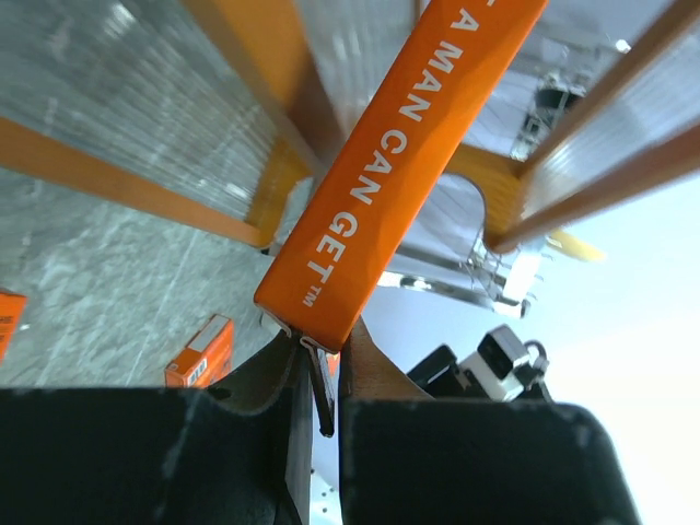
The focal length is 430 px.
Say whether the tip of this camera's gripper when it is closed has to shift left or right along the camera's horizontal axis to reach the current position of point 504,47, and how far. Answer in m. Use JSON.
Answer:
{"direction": "right", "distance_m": 0.046}

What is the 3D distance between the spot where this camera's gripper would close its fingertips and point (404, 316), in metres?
0.738

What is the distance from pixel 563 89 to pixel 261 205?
0.481m

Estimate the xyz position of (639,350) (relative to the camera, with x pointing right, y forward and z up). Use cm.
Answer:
(59.1, 86.1, -17.3)

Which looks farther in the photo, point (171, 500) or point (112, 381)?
point (112, 381)

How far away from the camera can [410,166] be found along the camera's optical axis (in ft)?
0.355

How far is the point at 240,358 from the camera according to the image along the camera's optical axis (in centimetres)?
66.8

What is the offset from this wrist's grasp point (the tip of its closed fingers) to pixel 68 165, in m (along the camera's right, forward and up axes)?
(-0.138, 0.069, 0.069)

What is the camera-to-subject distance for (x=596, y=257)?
0.652m

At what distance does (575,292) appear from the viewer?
862mm

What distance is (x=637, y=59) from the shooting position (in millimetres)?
242

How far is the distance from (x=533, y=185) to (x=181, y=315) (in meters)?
0.378

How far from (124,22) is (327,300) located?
0.244m

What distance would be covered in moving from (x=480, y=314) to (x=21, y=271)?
0.758 metres

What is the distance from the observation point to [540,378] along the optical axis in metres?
0.434

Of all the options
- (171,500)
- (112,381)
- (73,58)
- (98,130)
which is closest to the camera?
(171,500)

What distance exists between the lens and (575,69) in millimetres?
623

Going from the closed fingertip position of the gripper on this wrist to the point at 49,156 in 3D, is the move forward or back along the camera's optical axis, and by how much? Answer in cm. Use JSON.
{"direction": "forward", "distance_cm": 5.7}

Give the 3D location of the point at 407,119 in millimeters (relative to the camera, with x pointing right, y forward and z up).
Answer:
(15, 109, 37)

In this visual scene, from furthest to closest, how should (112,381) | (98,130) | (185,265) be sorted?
1. (185,265)
2. (112,381)
3. (98,130)

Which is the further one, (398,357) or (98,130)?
(398,357)

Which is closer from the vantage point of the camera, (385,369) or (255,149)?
(385,369)

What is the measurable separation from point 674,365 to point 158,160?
1.002 m

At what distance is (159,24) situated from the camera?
276 mm

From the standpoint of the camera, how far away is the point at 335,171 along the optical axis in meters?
0.108

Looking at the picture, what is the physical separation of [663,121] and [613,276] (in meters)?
0.747

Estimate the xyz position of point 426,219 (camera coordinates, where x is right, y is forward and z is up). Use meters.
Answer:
(0.154, 0.854, 0.092)
